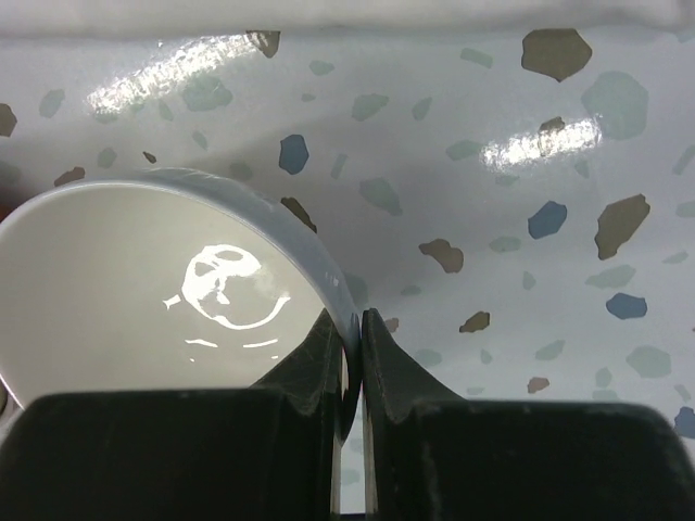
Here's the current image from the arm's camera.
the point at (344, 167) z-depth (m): 0.165
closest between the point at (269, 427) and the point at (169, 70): point at (269, 427)
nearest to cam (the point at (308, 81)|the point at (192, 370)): point at (308, 81)
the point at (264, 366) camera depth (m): 0.181
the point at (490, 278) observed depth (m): 0.176
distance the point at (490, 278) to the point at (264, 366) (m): 0.102
